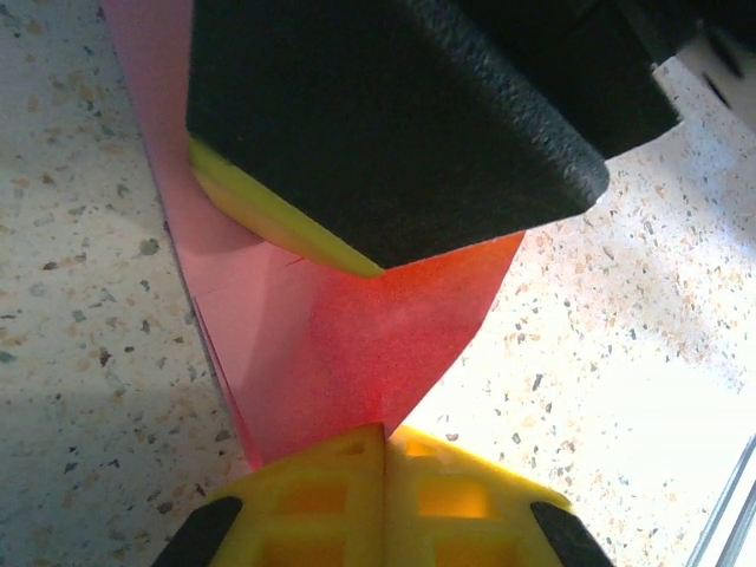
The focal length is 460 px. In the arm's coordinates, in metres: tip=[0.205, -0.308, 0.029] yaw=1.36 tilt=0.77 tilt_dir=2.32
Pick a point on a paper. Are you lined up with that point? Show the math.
Paper: pixel (354, 354)
Spot straight below the gripper: (347, 435)
Offset right in the picture ≈ -0.004 m
Offset up in the picture ≈ 0.020 m
Picture right, in the arm's axes = (cos(yaw), sin(yaw)) = (cos(1.36), sin(1.36)) = (0.209, 0.978)
Picture up, in the arm's axes = (-sin(yaw), cos(yaw)) = (-0.978, 0.209)
Move = offset right · picture right + offset up · picture up = -0.004 · (0.209, 0.978) + 0.020 · (-0.978, 0.209) = (-0.020, 0.000) m
Target = tip + move = (0.205, -0.308) + (-0.020, 0.000) = (0.185, -0.308) m
Length of the move = √((-0.020)² + 0.000²) = 0.02000 m
Lined up (within 0.02 m)? 0.02000 ≥ 0.02, so no
